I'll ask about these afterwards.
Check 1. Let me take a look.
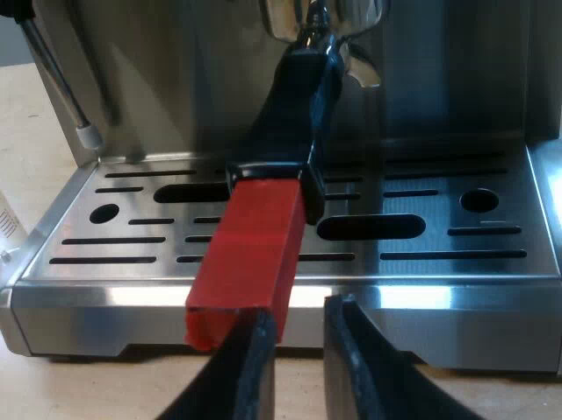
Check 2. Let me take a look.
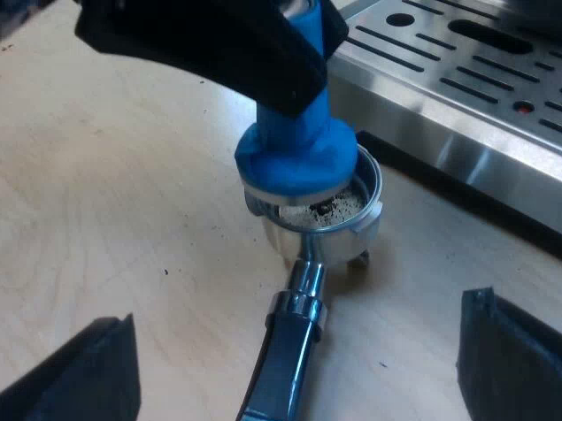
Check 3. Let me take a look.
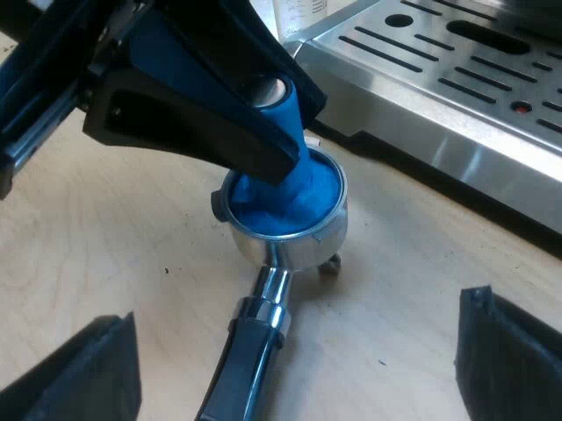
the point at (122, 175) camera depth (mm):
364
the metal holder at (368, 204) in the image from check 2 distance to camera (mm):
237
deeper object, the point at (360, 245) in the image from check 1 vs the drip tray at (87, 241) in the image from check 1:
drip tray at (87, 241) in the image from check 1
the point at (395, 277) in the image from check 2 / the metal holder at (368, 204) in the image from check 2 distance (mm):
66
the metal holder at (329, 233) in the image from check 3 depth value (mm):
235
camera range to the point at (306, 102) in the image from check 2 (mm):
187
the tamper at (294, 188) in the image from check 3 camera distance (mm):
234
